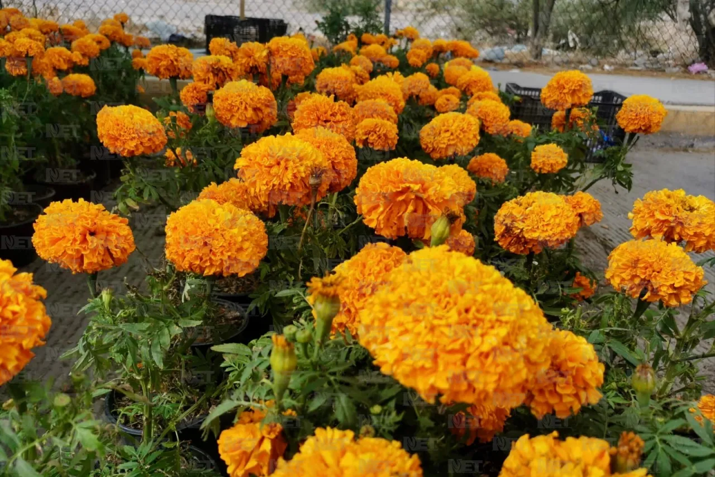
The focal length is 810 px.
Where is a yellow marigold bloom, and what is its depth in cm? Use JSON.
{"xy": [454, 329], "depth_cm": 42.7}
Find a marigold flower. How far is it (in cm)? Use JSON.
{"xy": [405, 198], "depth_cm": 62.0}
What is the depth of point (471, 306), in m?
0.436
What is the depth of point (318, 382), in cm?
47.4
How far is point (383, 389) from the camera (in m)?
0.504
